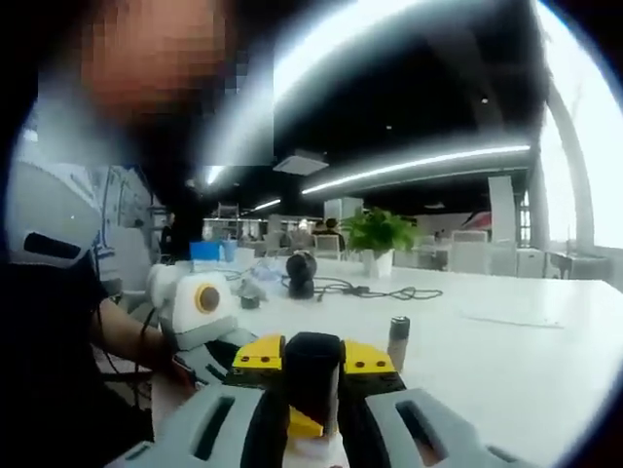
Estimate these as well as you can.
Q1. Could you estimate how far pixel column 155, row 196 is from the camera, in centimetres?
A1. 356 centimeters

Q2. the depth at pixel column 308, row 83, in centimetres?
A2. 190 centimeters

Q3. Estimate how far from the lens pixel column 469, row 243 is. Report lengths in centimetres.
A3. 105 centimeters

